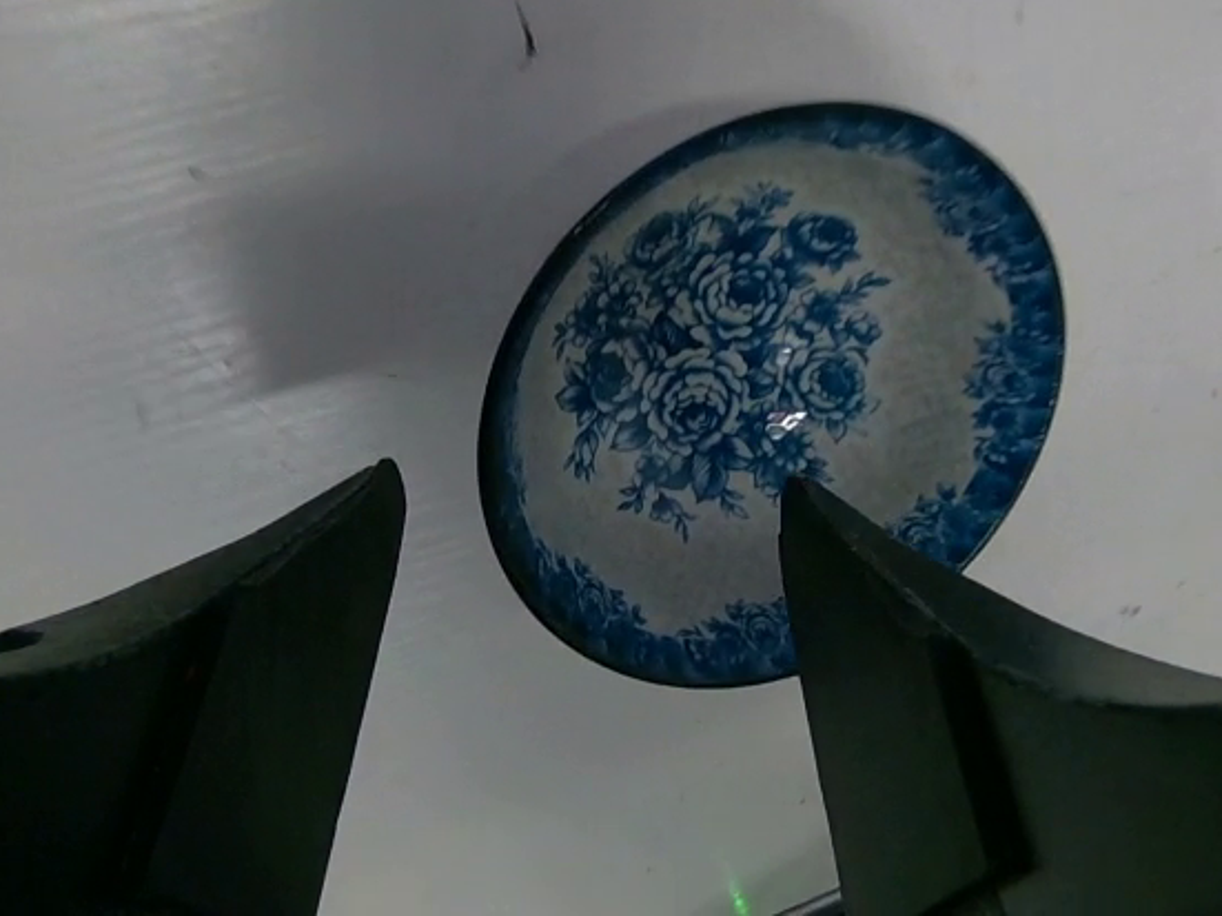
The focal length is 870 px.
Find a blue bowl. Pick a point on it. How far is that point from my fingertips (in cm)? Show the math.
Where the fingertips would meet: pixel (589, 492), depth: about 14.9 cm
Blue bowl: pixel (817, 293), depth: about 20.0 cm
Forward = object depth - fingertip depth = 20.0 - 14.9 = 5.1 cm
Right of the fingertips: about 5.0 cm
Down from the fingertips: about -4.0 cm
Total distance = sqrt(forward^2 + right^2 + down^2) = sqrt(5.1^2 + 5.0^2 + (-4.0)^2) = 8.2 cm
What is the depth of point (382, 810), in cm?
24.2
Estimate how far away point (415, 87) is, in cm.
17.1
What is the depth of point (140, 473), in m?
0.18
